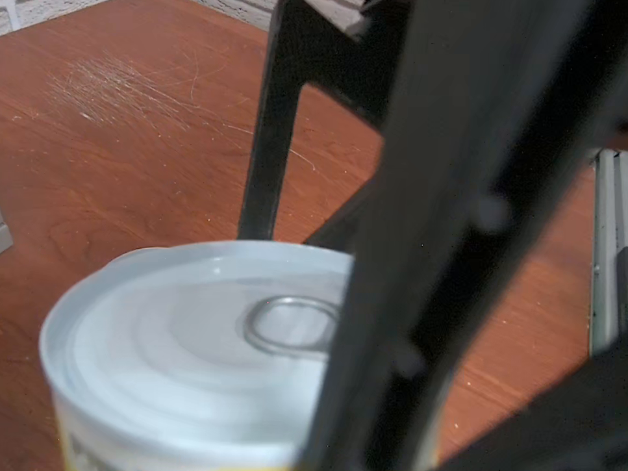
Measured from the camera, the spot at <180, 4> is 69.1 cm away.
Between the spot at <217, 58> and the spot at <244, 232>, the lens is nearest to the spot at <244, 232>.
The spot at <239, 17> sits 75.4 cm from the camera.
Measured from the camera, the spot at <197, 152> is 44.1 cm away.
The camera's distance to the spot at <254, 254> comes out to 11.0 cm.
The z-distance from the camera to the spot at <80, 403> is 5.6 cm.
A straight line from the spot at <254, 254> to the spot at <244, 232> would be 1.5 cm long.
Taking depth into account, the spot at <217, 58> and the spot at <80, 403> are 59.6 cm apart.
